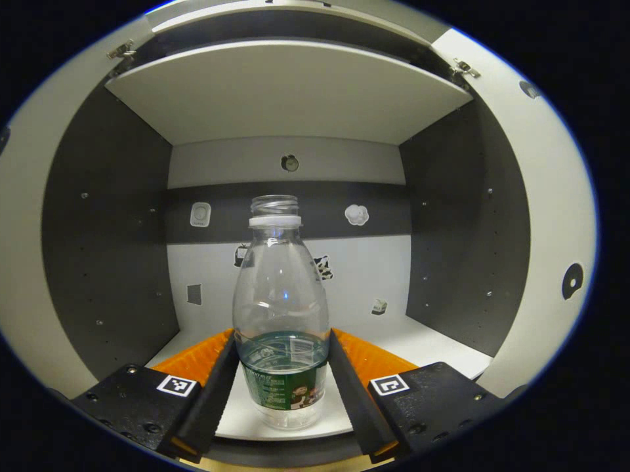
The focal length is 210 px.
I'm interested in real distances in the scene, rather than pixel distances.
**Question:** Please compute the straight-line distance between the spot at (323, 216) and the spot at (409, 130). A rough figure will do.
**Answer:** around 272 millimeters

**Question:** Please compute the straight-line distance between the spot at (313, 112) and the spot at (405, 322). A rough figure will do.
**Answer:** around 487 millimeters

**Question:** Please compute the straight-line distance between the spot at (119, 252) and the spot at (417, 344). A rough figure will do.
**Answer:** around 481 millimeters

